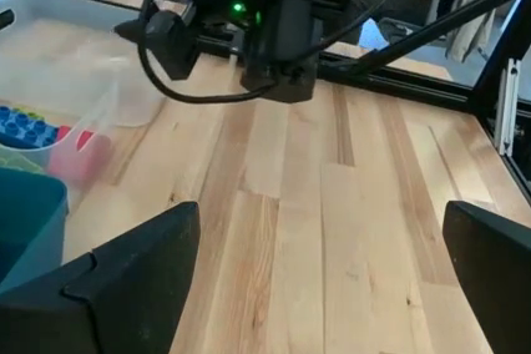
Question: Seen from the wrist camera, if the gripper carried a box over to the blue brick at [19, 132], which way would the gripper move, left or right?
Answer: left

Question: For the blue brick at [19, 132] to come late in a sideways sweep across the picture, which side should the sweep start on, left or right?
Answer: right

